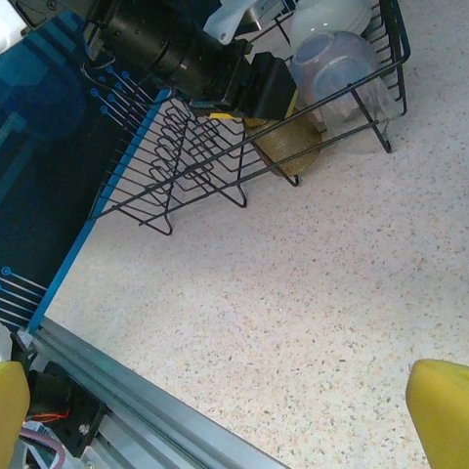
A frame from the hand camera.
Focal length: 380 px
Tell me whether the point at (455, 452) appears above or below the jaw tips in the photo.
below
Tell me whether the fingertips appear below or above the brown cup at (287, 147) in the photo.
below
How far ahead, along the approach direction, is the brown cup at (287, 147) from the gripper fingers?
348 mm
